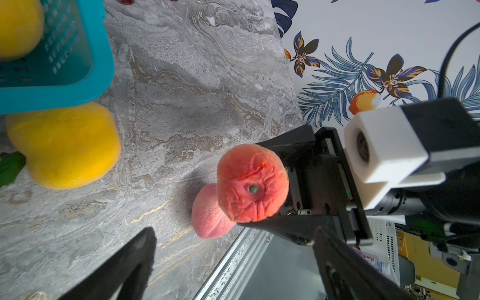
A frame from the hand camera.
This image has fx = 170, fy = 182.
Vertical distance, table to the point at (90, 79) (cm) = 10.5
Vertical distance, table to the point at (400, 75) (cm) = 26.4
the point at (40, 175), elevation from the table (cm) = 5.7
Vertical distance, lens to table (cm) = 26.0
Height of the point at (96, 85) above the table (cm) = 10.5
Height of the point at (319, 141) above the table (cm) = 19.1
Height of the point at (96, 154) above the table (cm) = 6.8
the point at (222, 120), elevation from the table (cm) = 0.0
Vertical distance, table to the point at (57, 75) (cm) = 2.2
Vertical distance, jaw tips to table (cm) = 18.9
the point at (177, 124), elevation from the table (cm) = 0.0
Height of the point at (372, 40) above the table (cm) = 21.6
